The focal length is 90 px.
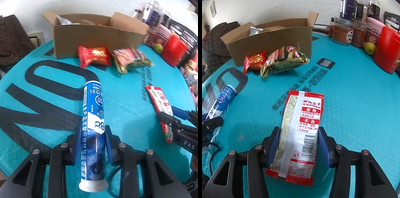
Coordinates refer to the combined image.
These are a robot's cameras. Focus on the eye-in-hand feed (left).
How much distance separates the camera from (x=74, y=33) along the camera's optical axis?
15.0 cm

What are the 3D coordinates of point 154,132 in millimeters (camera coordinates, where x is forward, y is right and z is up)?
(143, 104, -59)

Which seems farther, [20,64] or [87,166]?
[20,64]

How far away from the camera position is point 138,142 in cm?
12.8

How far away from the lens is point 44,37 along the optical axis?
23.13 inches

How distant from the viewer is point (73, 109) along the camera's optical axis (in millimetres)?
137

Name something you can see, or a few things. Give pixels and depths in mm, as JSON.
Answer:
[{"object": "cardboard box", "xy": [92, 38], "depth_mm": 172}, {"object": "blue tube", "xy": [93, 122], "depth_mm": 104}]

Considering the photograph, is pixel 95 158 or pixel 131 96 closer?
pixel 95 158

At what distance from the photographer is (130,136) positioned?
0.431ft

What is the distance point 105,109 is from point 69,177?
4.47 inches

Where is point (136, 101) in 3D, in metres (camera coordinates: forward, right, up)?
(0.170, 0.072, -0.005)

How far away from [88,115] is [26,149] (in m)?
0.10

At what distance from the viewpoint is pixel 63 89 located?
152 millimetres

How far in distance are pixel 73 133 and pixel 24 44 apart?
801 mm

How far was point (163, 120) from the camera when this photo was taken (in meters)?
0.14

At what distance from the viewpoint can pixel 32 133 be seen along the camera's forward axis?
0.10 metres

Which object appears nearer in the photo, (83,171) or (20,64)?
(83,171)

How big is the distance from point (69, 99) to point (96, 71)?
86 millimetres
